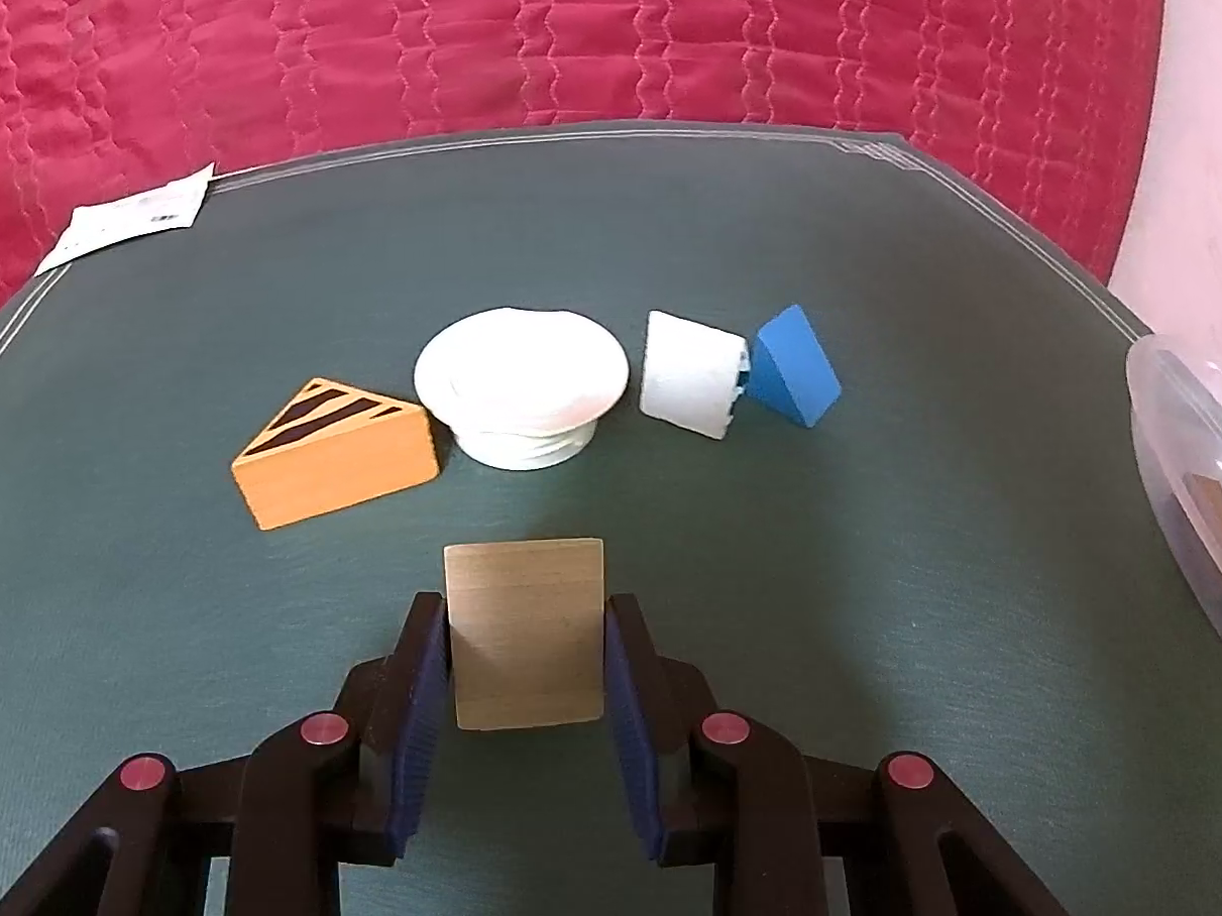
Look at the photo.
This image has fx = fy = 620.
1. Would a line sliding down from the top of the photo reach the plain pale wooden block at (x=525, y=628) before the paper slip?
No
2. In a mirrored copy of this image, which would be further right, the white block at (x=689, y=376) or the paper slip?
The paper slip
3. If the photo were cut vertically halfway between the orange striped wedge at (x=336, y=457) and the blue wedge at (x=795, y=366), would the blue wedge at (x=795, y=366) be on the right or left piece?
Right
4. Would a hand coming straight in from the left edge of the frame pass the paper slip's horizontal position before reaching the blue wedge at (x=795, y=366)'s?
Yes
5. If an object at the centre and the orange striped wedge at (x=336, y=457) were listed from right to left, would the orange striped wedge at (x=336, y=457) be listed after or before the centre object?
After
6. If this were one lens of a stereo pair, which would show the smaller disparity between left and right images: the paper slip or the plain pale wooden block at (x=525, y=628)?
The paper slip
